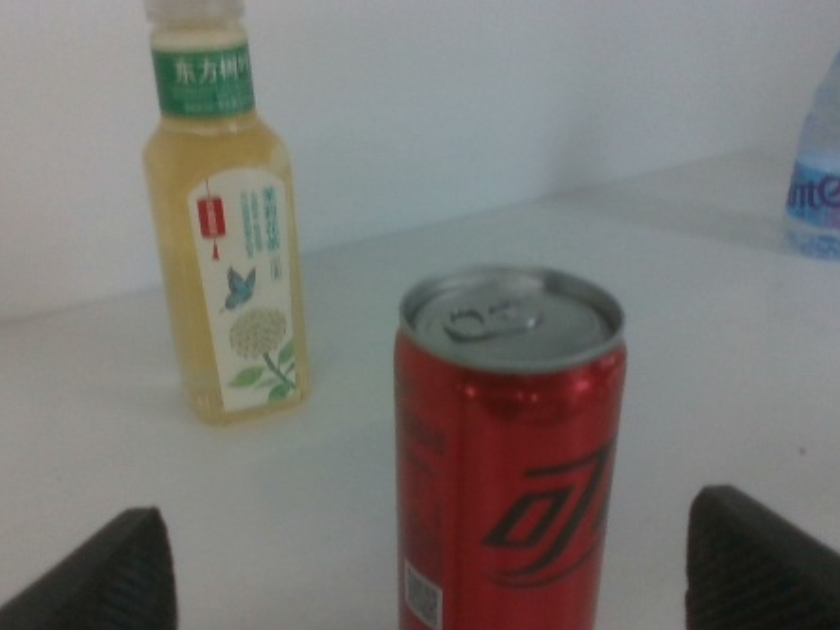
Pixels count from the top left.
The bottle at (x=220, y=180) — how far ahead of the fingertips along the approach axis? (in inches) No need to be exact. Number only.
11
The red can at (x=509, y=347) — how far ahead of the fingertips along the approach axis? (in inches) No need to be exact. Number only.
3
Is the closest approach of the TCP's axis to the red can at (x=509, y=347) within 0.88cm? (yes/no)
No.
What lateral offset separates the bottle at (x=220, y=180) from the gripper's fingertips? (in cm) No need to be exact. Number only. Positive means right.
-8
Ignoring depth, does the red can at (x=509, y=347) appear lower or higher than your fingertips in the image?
Higher.
